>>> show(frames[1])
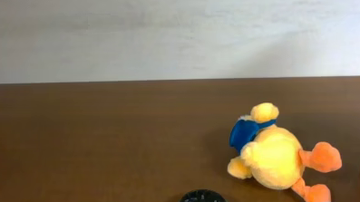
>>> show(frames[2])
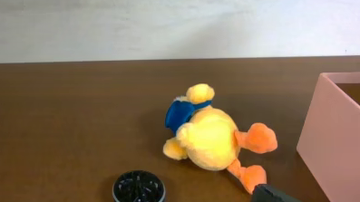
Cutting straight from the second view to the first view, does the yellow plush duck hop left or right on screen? right
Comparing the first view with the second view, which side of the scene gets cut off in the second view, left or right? left
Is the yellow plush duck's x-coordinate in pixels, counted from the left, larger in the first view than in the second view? yes
